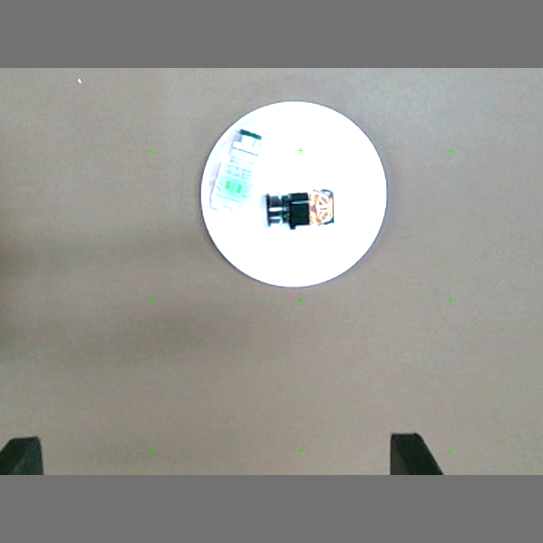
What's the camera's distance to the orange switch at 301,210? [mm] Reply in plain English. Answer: 585 millimeters, roughly.
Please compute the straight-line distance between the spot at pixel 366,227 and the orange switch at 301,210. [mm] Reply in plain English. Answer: About 71 millimeters.
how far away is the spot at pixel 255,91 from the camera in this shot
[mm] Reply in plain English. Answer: Maybe 585 millimeters.
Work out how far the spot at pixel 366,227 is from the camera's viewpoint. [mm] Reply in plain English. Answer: Depth: 602 millimeters.
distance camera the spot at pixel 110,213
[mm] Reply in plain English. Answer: The depth is 607 millimeters.
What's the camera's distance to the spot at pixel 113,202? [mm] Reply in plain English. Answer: 605 millimeters or so.
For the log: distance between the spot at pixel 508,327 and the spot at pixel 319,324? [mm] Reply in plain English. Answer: The distance is about 199 millimeters.
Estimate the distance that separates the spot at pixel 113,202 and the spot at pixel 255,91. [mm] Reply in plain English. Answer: Around 185 millimeters, point to point.
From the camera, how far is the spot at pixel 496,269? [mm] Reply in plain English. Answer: Depth: 621 millimeters.
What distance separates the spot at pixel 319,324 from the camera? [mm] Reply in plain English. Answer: Looks like 631 millimeters.
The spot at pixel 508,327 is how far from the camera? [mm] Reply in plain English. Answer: Estimated at 632 millimeters.
